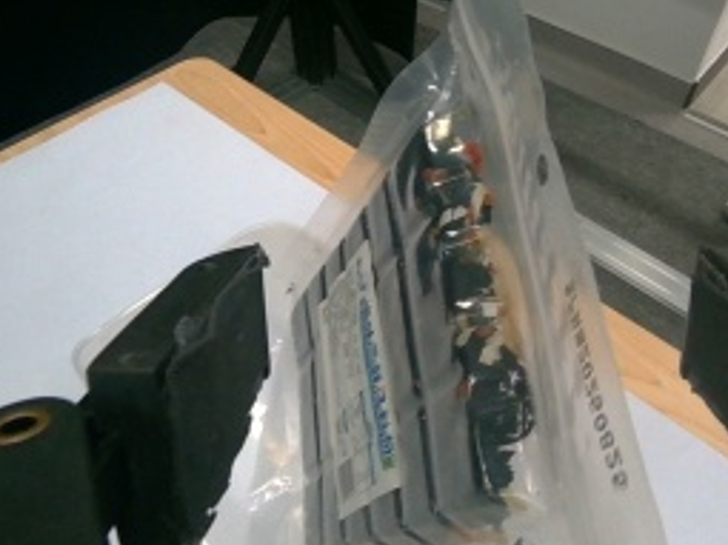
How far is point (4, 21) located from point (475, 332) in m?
1.248

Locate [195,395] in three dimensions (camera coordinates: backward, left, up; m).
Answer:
(-0.076, 0.020, -0.014)

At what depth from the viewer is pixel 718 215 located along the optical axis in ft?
4.328

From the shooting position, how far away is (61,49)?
1.233 meters

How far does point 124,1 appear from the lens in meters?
1.270

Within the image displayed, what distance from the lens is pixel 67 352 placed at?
1.326 ft

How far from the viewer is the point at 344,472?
0.251 m

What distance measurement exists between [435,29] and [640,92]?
62.3 centimetres

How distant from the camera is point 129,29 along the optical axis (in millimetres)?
1314

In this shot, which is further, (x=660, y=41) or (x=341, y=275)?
(x=660, y=41)

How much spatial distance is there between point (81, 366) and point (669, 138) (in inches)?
58.35

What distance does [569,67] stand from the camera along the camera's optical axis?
1664 mm

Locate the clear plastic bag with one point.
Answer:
(463, 338)

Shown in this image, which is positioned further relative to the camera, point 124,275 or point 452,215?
point 124,275

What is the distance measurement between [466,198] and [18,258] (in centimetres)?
37.7

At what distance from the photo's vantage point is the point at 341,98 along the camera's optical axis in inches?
62.11

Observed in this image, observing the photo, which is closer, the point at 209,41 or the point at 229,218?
the point at 229,218

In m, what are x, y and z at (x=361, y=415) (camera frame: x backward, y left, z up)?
(-0.241, 0.000, -0.055)
